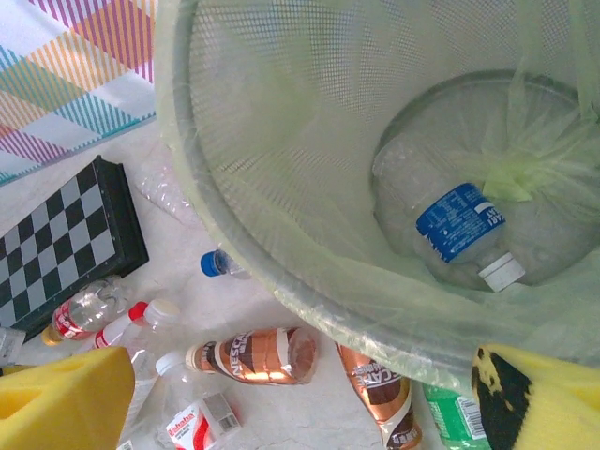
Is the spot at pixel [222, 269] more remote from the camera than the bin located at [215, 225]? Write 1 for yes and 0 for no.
1
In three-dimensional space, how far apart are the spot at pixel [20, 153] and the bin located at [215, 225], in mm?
roughly 729 millimeters
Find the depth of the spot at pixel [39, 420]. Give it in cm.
6 centimeters.
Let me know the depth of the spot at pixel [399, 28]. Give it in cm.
It's 29 centimeters away.
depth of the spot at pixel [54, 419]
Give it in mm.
66 millimeters from the camera.
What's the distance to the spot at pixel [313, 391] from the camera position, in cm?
It's about 40 centimeters away.
